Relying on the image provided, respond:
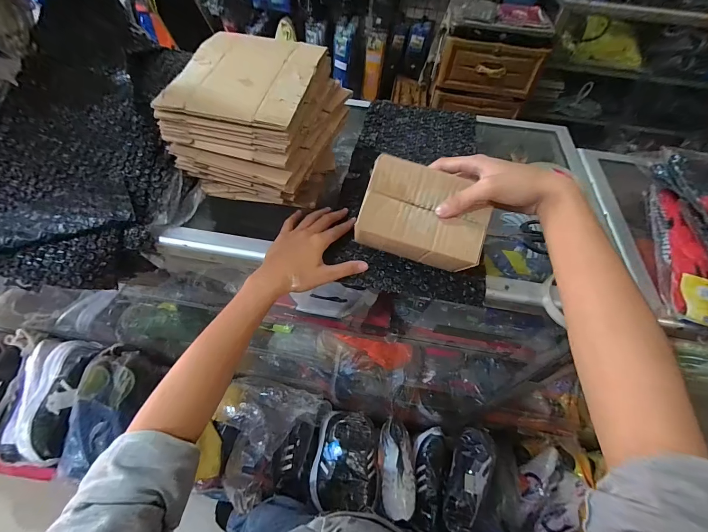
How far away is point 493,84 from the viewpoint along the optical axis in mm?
1395

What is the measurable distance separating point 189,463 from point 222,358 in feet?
0.316

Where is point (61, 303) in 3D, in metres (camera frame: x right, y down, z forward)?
(-0.846, 0.109, 0.914)

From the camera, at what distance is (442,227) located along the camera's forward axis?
0.325 m

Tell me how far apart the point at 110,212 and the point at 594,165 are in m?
0.780

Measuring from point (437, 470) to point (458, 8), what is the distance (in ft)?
5.768

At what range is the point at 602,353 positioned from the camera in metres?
0.256

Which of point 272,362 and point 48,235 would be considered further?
point 272,362

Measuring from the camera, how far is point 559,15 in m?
1.307

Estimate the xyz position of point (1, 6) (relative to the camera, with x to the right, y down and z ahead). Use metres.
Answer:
(-0.466, -0.343, 0.418)

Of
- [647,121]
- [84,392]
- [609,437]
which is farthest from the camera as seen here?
[647,121]

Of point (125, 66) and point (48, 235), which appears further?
point (125, 66)

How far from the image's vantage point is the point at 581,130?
5.372ft

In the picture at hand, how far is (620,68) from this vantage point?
56.25 inches

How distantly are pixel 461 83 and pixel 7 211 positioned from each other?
1.561 metres

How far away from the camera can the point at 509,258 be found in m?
0.520

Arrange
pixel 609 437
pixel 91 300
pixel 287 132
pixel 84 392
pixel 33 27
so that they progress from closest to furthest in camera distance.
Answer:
pixel 609 437, pixel 287 132, pixel 33 27, pixel 84 392, pixel 91 300

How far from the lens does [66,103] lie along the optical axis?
0.476 m

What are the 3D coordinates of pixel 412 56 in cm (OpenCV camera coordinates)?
(31.0, -111.6, 168.8)

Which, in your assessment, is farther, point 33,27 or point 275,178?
point 33,27

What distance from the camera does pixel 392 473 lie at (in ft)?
2.951

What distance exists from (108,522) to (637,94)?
2.171 meters

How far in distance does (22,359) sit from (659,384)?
1.283 metres
